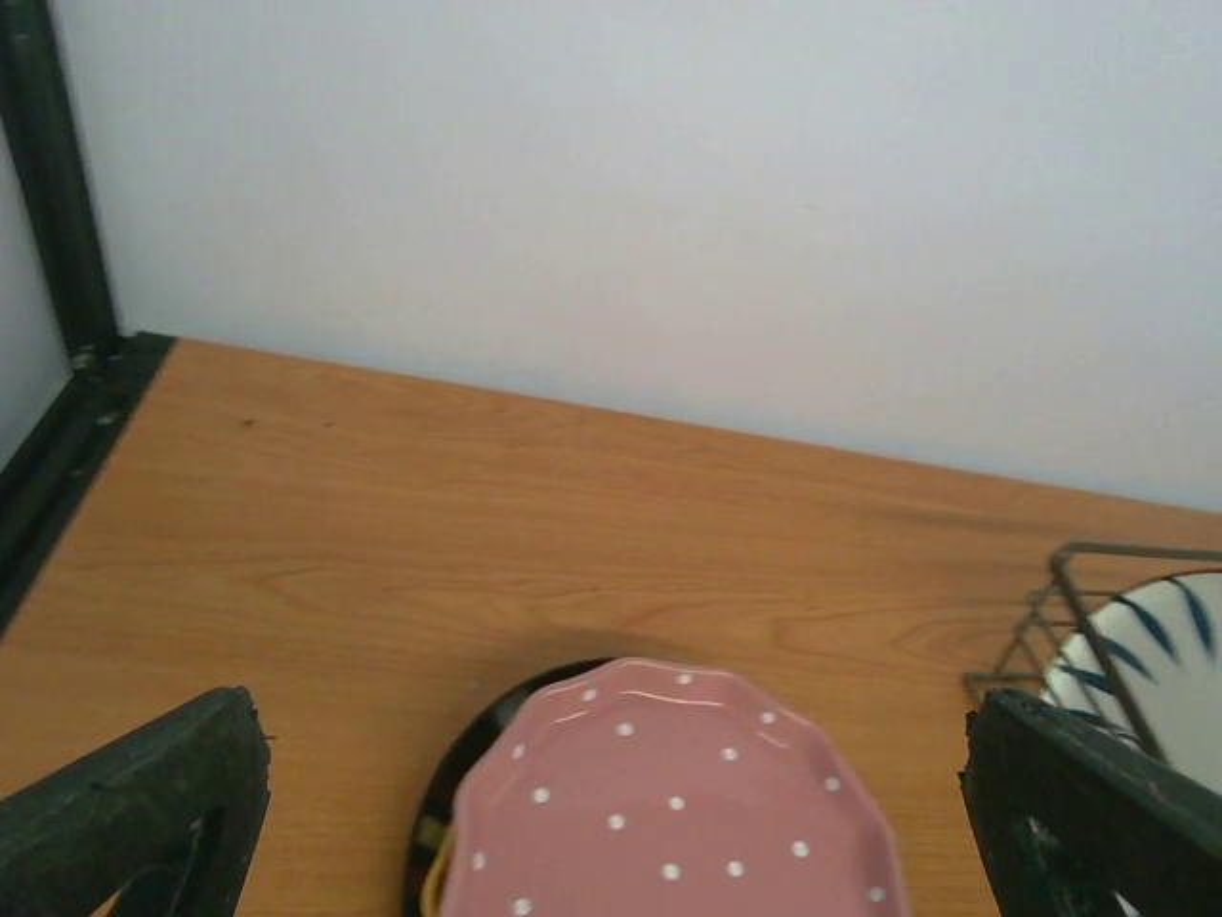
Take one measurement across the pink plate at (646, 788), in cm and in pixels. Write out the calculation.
Actual span ≈ 18.4 cm
Edge pixels: (461, 788), (862, 788)
Apparent span = 862 − 461 = 401 px
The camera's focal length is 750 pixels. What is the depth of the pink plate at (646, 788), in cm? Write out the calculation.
Distance = focal length × actual span / apparent span = 750 × 18.4 / 401 = 34.4 cm
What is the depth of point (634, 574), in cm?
49.0
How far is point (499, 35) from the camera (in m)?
0.424
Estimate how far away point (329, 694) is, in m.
0.377
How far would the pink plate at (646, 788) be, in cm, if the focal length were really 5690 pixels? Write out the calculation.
Distance = focal length × actual span / apparent span = 5690 × 18.4 / 401 = 261.1 cm
